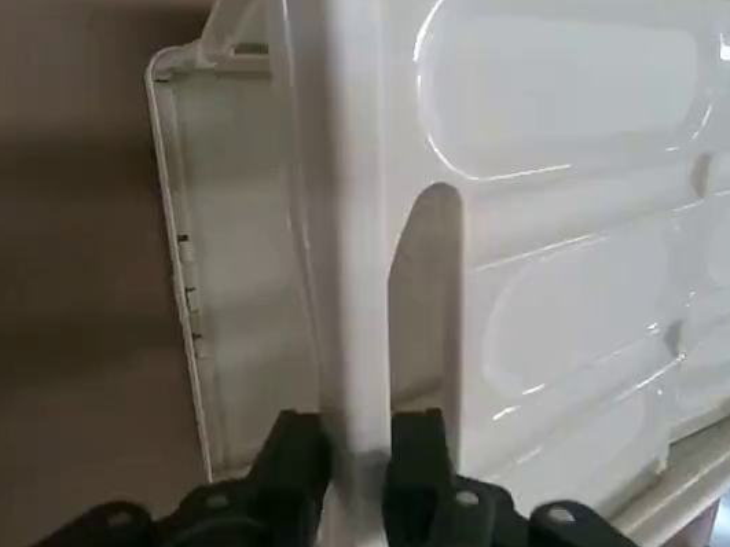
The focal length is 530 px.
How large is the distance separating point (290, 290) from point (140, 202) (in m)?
0.111

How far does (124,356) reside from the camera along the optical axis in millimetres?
329

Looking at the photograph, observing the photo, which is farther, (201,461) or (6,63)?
(201,461)

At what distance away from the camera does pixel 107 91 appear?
0.284 m

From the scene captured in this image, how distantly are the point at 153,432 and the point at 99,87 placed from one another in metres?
0.212

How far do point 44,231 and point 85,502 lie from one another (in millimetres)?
175

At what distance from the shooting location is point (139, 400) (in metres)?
0.341

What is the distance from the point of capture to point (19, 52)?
262mm

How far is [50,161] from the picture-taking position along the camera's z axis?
28.1 centimetres

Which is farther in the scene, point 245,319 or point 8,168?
point 245,319

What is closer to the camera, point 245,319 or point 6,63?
point 6,63

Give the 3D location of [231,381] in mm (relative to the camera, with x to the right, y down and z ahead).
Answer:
(-90, 73, 367)

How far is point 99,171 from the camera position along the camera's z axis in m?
0.293

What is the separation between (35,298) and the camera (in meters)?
0.296

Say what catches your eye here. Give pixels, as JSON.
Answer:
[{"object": "oval handle cut-out", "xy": [425, 289]}]

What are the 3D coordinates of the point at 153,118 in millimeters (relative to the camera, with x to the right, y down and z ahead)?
(-116, -85, 296)

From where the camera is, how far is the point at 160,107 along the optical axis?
0.296 m

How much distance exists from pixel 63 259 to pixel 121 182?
0.052 meters
